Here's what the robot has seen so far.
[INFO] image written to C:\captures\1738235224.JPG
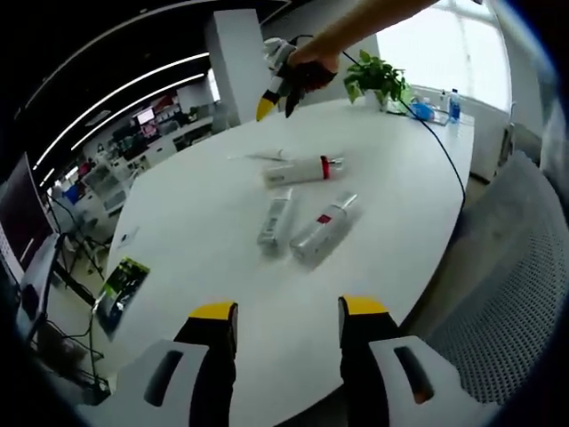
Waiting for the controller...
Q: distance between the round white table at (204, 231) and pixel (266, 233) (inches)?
5.4 inches.
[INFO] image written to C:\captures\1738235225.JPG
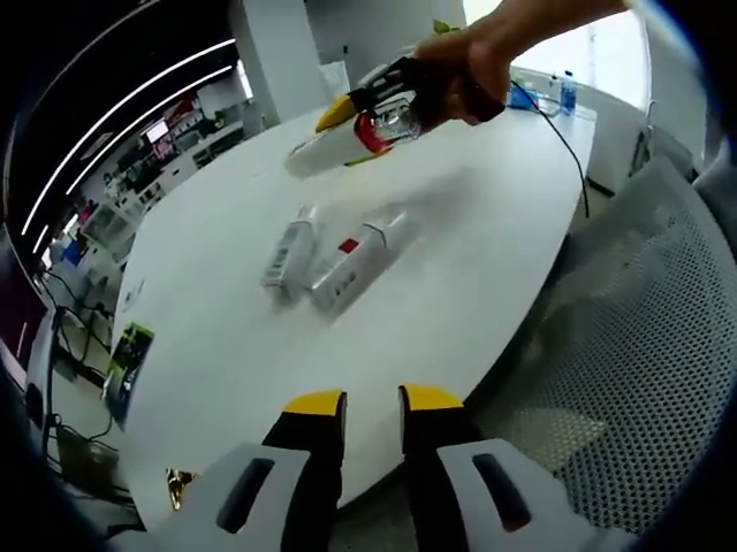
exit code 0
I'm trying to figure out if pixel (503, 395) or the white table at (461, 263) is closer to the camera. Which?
Pixel (503, 395).
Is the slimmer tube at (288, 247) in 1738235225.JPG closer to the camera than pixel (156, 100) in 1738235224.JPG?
Yes.
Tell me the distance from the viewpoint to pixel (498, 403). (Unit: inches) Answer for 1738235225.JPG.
5.1 inches.
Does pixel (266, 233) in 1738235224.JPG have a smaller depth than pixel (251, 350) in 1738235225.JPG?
No.
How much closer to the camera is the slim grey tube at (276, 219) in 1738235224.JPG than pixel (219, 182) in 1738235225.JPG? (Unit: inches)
11.4 inches.
